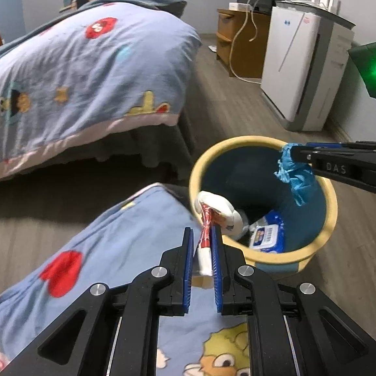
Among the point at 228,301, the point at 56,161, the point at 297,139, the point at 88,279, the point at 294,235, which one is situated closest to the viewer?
the point at 228,301

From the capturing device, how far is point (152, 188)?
356 mm

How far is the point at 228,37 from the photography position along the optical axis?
1.070 metres

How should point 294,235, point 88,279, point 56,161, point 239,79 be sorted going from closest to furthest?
point 88,279, point 294,235, point 56,161, point 239,79

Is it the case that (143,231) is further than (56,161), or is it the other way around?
(56,161)

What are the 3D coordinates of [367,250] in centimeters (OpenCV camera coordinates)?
(60.4, 22.0, 45.3)

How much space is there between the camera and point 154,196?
1.111ft

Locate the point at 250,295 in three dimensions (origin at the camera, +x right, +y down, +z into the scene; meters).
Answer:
(0.023, 0.041, 0.065)

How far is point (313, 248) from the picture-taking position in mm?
237

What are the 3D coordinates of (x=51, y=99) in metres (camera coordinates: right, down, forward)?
(-0.328, -0.205, 0.357)

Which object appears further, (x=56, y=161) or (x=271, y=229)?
(x=56, y=161)

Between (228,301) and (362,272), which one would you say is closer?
(228,301)

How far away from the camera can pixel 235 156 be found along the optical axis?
395 mm

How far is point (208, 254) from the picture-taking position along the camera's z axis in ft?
0.336

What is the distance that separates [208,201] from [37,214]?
29.10 inches

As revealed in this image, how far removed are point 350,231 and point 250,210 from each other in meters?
0.397

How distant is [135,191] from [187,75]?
16.69 inches

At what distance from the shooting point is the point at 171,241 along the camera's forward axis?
0.946 feet

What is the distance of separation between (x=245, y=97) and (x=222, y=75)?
36.5 cm

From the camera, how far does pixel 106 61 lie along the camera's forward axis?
30.4 cm

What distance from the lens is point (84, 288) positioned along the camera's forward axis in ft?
0.804

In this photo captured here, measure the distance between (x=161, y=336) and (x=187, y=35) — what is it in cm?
49.4

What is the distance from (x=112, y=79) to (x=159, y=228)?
27.2 cm
